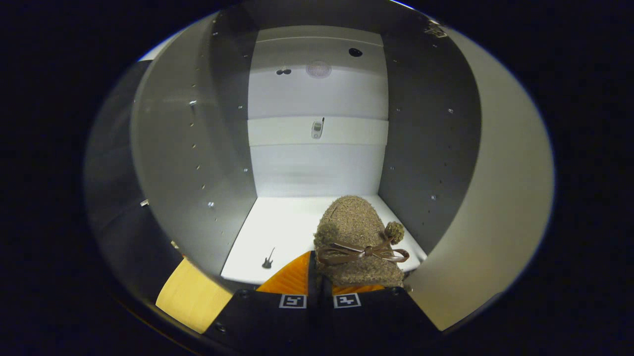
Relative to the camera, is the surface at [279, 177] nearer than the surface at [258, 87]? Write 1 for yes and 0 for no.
0
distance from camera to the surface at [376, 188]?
0.451 m
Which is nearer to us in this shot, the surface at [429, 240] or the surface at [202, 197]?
the surface at [202, 197]
